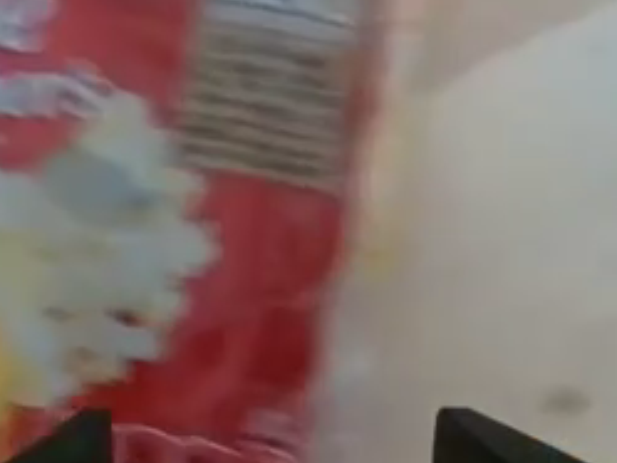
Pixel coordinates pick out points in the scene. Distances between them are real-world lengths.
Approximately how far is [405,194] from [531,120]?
0.023 m

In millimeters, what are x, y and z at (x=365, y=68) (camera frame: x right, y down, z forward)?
(8, -24, 122)

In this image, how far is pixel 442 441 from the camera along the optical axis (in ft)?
0.347

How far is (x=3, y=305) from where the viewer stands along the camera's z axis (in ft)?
0.372

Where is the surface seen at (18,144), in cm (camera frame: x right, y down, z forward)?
(-4.2, -1.3, 11.4)

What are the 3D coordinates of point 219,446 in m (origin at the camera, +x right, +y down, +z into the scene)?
(-0.013, 0.032, 0.117)

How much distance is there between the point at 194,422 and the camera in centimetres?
11.6

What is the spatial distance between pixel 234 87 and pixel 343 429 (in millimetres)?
57

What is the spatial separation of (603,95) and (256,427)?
0.075 meters

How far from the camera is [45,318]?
0.114 meters

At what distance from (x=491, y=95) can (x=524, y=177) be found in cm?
1.4

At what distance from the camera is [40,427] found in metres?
0.113

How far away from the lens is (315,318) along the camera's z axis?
11.9 cm

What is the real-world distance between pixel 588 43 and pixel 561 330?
4.5 cm

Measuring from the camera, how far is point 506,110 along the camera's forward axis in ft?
0.435

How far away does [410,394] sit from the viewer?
0.430ft

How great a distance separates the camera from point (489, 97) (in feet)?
0.435

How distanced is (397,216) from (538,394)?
0.036 meters
